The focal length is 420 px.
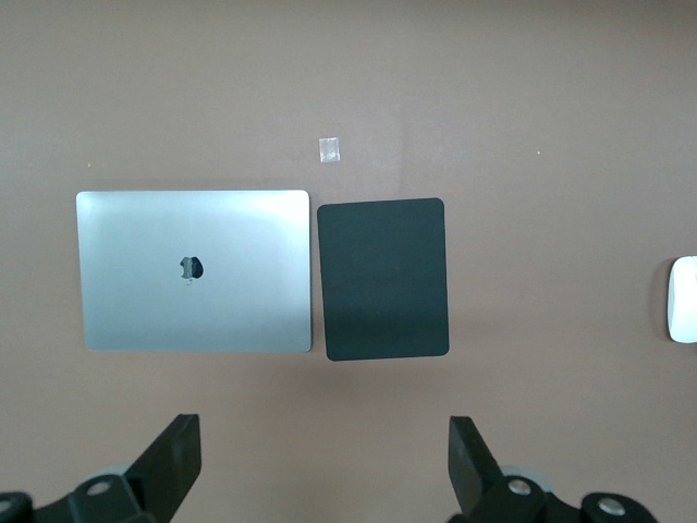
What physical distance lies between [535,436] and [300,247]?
0.41 meters

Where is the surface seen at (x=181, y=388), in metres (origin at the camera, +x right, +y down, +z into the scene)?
(-0.233, 0.167, 0.573)

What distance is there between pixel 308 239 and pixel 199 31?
0.969 feet

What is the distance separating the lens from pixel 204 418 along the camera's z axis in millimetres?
577

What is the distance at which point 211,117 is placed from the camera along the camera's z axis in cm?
53.7

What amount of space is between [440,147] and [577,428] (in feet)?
1.37

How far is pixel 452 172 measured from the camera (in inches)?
21.13

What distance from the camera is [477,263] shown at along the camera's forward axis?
1.795ft

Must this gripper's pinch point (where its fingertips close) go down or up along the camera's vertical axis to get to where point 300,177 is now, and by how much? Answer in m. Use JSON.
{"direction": "up", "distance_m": 0.177}

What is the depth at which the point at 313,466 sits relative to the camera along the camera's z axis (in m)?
0.58

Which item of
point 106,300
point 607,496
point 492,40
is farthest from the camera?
point 106,300

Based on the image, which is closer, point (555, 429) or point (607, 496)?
point (607, 496)

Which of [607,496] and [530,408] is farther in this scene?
[530,408]

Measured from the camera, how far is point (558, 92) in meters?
0.52

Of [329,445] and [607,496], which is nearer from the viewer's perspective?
[607,496]

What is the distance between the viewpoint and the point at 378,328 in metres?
0.56

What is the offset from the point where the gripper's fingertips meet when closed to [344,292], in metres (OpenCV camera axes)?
(0.001, -0.028, 0.389)

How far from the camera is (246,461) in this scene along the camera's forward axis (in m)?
0.58

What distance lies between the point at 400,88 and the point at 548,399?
0.45m

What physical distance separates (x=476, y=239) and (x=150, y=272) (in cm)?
42.7

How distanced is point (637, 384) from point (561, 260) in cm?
19.8

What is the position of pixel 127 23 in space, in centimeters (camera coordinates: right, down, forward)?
(-28.3, -30.7, 52.9)

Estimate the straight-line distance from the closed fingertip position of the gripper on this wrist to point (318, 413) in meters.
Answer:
0.43

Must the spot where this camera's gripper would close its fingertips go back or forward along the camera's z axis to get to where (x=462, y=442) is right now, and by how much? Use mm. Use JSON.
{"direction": "back", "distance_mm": 36}

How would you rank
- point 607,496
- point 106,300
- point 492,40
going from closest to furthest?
point 607,496
point 492,40
point 106,300

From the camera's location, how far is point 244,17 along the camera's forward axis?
0.52 meters

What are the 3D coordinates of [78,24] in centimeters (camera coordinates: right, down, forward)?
(-34.6, -30.6, 53.1)
